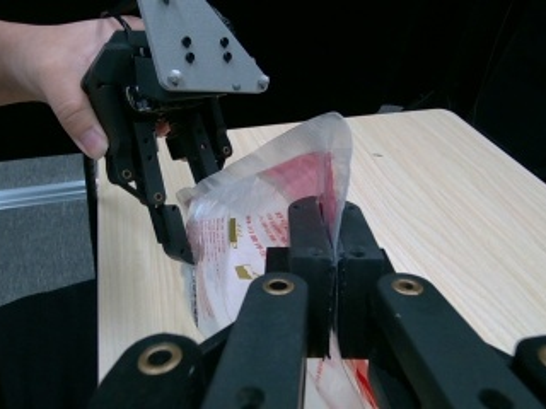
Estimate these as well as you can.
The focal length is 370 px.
Question: Depth to pixel <67, 67>, please.
Answer: 22.1 cm

Question: Pixel <473, 157> is how far from the camera?
Answer: 55.3 cm

Question: From this vantage point, how far off is pixel <430, 259>?
Answer: 40.0 cm

